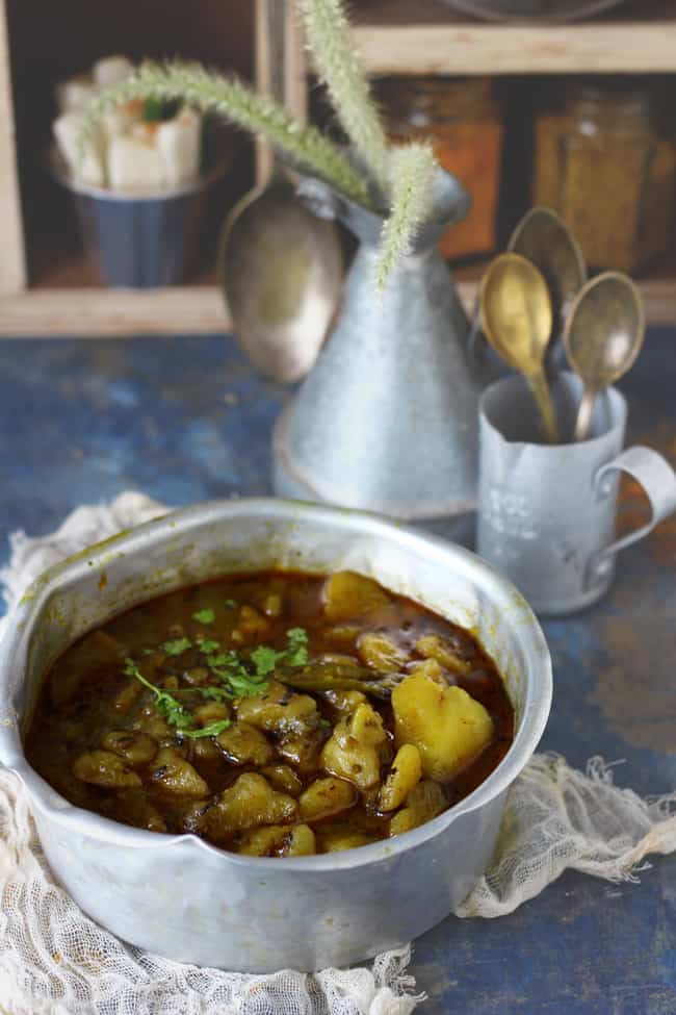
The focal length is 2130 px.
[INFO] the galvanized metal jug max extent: 16.8cm
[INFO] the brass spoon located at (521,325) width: 3.5cm
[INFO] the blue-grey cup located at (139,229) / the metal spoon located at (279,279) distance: 9.3cm
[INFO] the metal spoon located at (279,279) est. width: 6.6cm
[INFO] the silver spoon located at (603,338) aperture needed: 3.7cm
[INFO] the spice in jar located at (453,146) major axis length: 10.1cm
